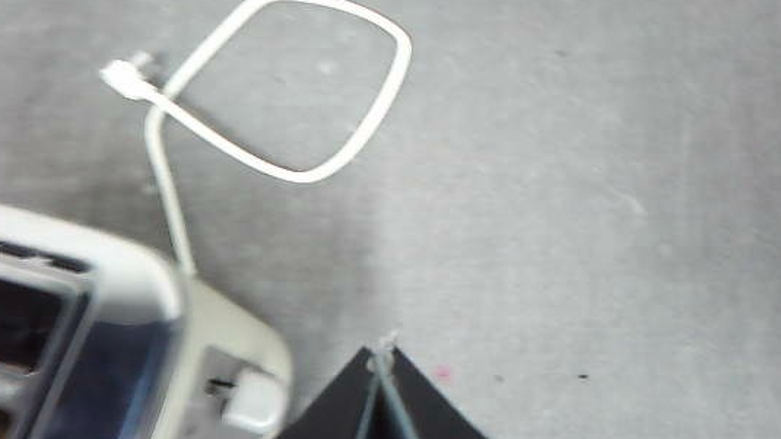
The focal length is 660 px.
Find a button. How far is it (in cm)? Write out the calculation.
Position in the image: (253, 398)
Endpoints: (245, 431), (268, 374)
Size in the image = sqrt((268 - 245)^2 + (431 - 374)^2) = 61 px
Actual size ≈ 2.7 cm
Depth = focal length * actual size / size in the image = 660 * 2.7 / 61 = 29.2 cm
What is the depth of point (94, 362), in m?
0.285
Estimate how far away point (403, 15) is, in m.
0.544
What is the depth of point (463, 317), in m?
0.451
